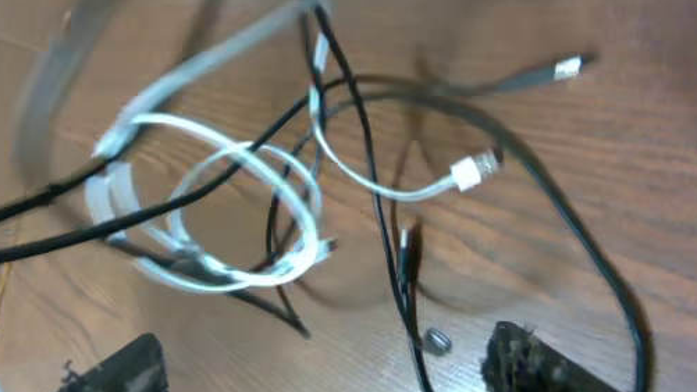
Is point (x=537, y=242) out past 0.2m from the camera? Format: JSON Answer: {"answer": true}
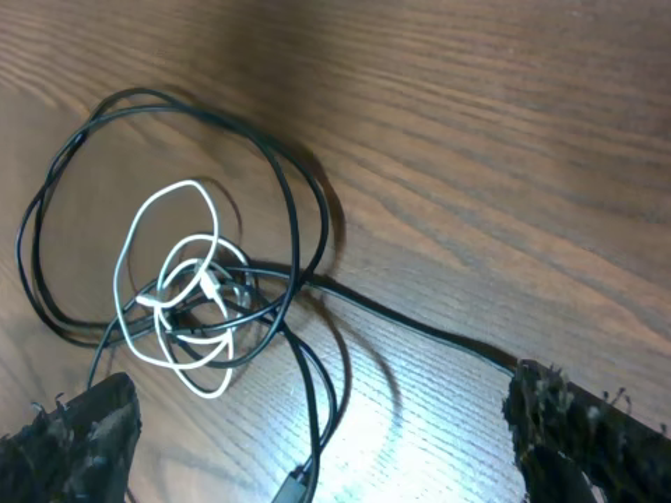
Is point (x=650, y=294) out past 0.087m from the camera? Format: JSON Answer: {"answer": true}
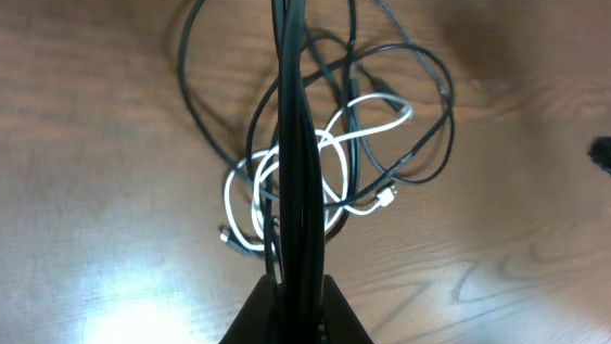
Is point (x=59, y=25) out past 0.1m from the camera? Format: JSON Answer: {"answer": true}
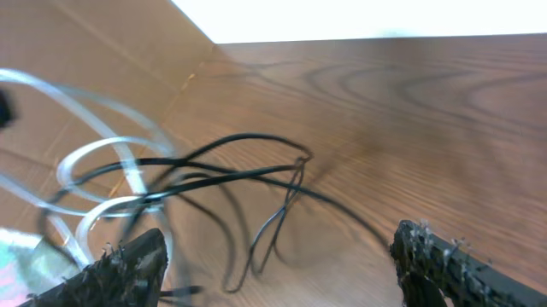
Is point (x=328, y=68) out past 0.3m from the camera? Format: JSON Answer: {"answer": true}
